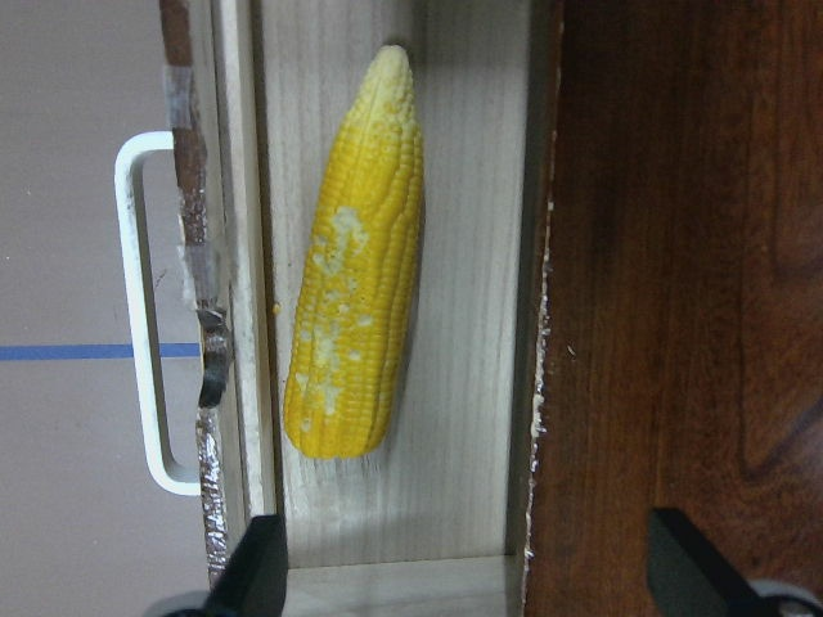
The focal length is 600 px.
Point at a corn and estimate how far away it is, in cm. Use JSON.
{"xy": [361, 260], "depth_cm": 25.1}
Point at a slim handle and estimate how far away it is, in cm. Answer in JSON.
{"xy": [181, 481], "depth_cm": 28.2}
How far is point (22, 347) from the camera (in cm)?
39.8
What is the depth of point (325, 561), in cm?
34.3
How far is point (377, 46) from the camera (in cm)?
27.5
